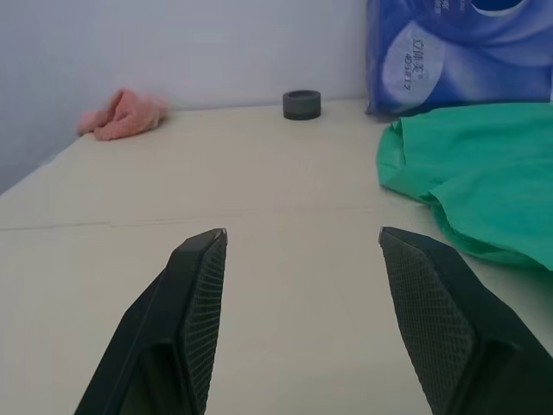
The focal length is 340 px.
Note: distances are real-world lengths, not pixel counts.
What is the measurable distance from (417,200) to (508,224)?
0.239 ft

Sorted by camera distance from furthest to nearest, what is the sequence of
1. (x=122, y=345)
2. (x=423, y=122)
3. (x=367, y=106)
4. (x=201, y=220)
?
1. (x=367, y=106)
2. (x=423, y=122)
3. (x=201, y=220)
4. (x=122, y=345)

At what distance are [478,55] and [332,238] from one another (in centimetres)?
42.0

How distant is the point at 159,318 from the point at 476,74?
22.63 inches

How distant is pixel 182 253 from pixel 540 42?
61.5 centimetres

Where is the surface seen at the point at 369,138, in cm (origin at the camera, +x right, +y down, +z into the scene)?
(12.4, -9.7, 46.5)

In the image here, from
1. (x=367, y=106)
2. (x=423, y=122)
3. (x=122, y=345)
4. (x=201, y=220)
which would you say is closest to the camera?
(x=122, y=345)

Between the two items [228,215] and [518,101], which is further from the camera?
[518,101]

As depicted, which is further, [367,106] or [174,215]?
[367,106]

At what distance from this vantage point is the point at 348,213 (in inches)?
11.56

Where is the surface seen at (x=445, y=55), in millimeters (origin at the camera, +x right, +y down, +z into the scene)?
(246, -227, 497)

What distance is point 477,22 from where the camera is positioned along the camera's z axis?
48.8 centimetres

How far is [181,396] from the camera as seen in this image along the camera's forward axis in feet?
0.215

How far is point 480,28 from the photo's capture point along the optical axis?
48.8 cm

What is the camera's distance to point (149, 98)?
0.585 meters

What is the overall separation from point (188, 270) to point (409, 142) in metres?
0.397

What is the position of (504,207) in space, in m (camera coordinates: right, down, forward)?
(0.183, -0.002, 0.274)

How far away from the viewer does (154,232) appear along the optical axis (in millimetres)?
290

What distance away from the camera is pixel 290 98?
0.581m

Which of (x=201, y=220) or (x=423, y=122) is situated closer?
(x=201, y=220)

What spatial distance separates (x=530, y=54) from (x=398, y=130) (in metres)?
0.233

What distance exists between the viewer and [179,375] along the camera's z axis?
6.3 cm

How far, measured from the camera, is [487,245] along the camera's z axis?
226 mm
